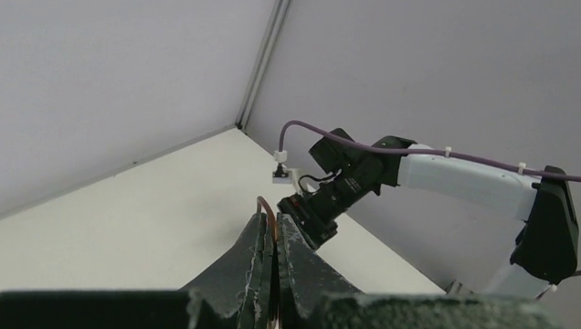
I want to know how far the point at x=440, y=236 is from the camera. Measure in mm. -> The camera is 971 mm from the point at x=440, y=236.
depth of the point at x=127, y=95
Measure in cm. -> Approximately 76.5 cm.
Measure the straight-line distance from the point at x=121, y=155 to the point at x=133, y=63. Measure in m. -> Close to 0.231 m.
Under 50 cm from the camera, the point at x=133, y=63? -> no
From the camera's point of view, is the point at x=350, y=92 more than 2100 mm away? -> no
